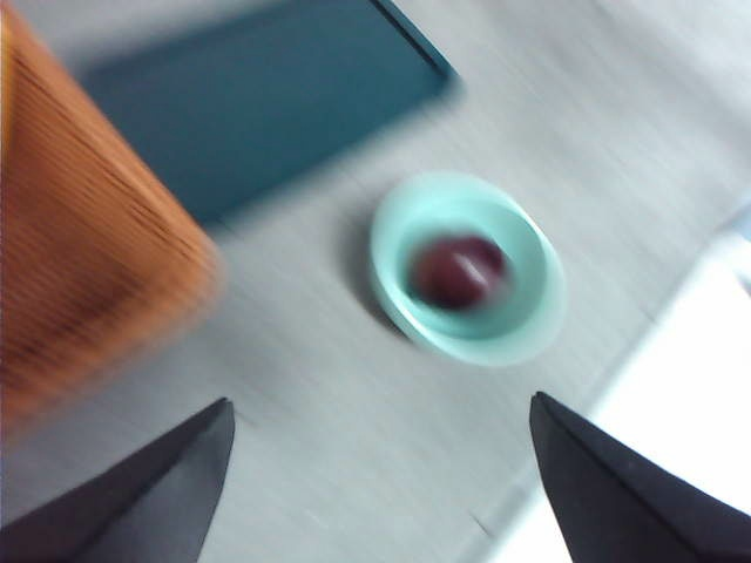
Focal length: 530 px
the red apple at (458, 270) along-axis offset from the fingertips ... 20.2 cm
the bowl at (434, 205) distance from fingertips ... 25.3 cm
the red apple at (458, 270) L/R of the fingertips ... right
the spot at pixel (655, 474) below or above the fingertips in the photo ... below
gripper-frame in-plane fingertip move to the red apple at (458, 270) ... right by 4.4 cm, down by 3.6 cm
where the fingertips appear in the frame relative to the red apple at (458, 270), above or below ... below
